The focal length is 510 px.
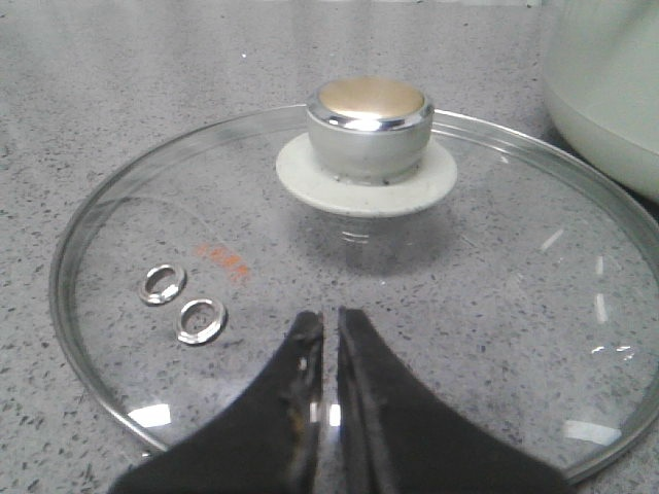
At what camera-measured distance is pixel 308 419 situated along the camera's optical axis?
7.0cm

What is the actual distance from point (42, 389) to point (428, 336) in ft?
0.41

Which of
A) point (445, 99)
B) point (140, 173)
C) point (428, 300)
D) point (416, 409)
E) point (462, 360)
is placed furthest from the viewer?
point (445, 99)

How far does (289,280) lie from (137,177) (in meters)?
0.11

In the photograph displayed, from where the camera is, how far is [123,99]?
1.130 ft

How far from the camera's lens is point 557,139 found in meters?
0.30

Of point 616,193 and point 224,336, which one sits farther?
point 616,193

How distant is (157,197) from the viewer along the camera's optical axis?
24.5 cm

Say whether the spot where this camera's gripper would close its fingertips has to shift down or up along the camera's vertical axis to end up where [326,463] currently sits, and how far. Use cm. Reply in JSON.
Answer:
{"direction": "down", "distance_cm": 3.0}

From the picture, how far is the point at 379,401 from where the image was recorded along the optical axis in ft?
0.24

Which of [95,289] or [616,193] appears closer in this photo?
[95,289]

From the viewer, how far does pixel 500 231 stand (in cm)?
22.4

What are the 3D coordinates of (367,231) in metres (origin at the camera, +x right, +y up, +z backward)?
(0.016, -0.002, -0.224)

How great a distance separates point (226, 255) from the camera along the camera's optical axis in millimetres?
208

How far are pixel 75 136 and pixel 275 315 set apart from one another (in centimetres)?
19.2

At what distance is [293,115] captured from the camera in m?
0.33

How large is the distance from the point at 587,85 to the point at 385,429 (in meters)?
0.22

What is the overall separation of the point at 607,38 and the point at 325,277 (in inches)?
6.13

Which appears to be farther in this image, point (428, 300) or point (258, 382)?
point (428, 300)

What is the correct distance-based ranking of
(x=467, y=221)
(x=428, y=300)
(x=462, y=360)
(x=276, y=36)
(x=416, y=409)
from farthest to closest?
(x=276, y=36) > (x=467, y=221) > (x=428, y=300) > (x=462, y=360) > (x=416, y=409)

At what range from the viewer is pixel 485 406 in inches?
6.00

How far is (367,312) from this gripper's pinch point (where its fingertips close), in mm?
69

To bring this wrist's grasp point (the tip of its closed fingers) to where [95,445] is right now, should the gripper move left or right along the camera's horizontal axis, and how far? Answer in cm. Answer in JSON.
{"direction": "left", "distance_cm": 6.4}

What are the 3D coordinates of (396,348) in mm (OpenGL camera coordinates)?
(22, -41, -170)

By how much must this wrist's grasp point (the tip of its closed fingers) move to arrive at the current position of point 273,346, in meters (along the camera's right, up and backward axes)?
(-0.019, -0.007, -0.054)

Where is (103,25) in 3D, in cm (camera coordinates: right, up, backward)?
(-22.0, 19.5, -49.7)

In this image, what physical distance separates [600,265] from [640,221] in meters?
0.04
